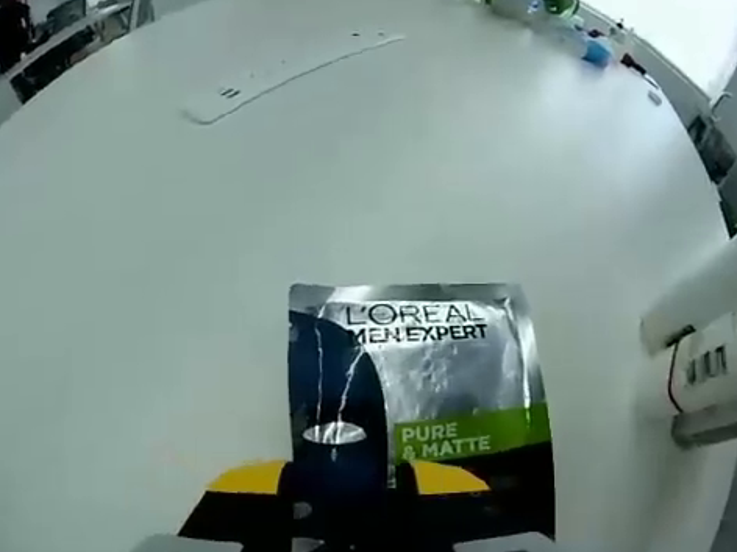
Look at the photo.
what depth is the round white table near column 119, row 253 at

15.4 cm

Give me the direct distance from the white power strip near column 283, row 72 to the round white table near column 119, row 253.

22.3 cm

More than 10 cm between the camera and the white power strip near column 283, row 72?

yes

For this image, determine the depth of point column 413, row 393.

13.0 cm

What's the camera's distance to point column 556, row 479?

11.7 cm

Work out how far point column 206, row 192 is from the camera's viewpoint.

18.0 cm

